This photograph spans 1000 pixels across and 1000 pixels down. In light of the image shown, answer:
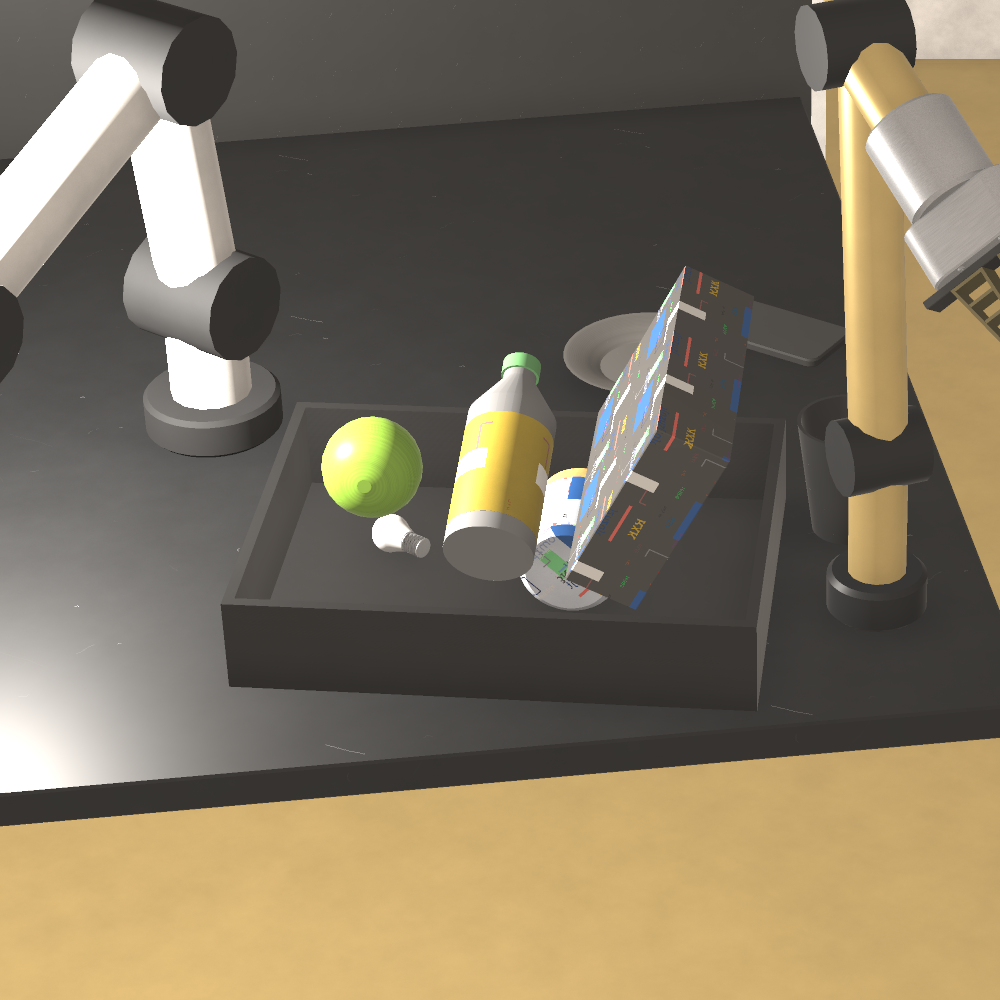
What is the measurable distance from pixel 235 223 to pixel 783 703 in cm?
93.7

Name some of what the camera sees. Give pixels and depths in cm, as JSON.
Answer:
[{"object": "bulb", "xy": [398, 536], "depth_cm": 273.2}, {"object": "bottle", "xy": [502, 476], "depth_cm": 260.5}]

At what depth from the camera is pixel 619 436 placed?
2.608 m

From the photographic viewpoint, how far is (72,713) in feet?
8.489

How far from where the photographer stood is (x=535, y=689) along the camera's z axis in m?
2.570

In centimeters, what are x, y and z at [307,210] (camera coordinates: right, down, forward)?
(-18.3, -27.6, 327.9)

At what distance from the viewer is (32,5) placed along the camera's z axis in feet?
10.895

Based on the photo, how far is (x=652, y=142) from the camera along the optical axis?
11.061 ft

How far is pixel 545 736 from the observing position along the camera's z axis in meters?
2.536

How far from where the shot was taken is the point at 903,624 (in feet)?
8.629

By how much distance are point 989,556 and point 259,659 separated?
5.376 feet

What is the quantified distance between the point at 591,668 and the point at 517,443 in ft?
0.626

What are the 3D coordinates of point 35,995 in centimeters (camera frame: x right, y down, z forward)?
(-46.4, 49.5, 343.9)

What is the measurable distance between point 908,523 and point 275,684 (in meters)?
0.536

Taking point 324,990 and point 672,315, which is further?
point 324,990

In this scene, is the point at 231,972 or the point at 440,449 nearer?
the point at 440,449

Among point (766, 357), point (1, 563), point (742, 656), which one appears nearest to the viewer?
point (742, 656)

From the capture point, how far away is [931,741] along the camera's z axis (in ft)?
8.381
